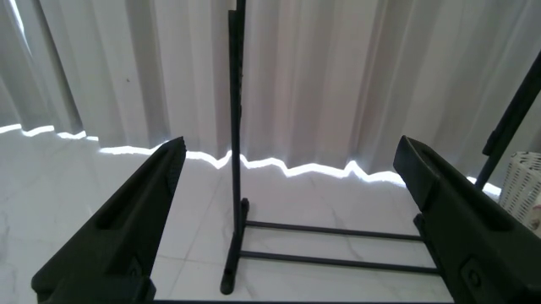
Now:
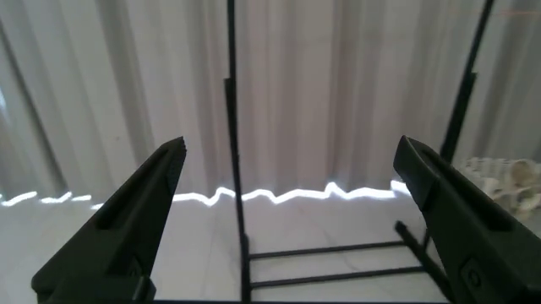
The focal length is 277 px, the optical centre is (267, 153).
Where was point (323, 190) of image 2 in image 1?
[342, 168]
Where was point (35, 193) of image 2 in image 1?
[52, 128]
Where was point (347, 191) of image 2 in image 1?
[368, 172]
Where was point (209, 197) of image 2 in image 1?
[217, 158]
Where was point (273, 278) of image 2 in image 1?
[266, 250]
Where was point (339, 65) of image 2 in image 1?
[383, 22]
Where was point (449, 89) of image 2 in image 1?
[519, 67]
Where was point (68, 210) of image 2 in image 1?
[83, 149]
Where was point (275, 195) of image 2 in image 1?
[288, 167]
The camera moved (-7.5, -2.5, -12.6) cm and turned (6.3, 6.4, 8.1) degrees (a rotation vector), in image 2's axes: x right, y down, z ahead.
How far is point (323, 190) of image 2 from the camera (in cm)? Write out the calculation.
Same point in image 1: (342, 168)
Lens distortion: small
Without the rotation = (342, 168) rotated by (-6.3, -6.4, -8.1) degrees = (314, 190)
Shift in x = 314 − 323 = -9 px, too small to triangulate
Depth by eye ≈ 152.3 cm
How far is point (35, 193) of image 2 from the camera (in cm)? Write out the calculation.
Same point in image 1: (52, 128)
Lens distortion: small
Without the rotation = (52, 128) rotated by (-6.3, -6.4, -8.1) degrees = (-2, 194)
Shift in x = -2 − 35 = -37 px
Pixels from centre = -2 − 267 = -269 px
Depth = (focal length × move right − pixels from centre × move ahead) ÷ shift = (277 × (-7.5) − (-269) × (-12.6)) ÷ (-37) = (-2077.5 − 3389.4) ÷ (-37) = -5466.9 ÷ (-37) = 147.8 cm
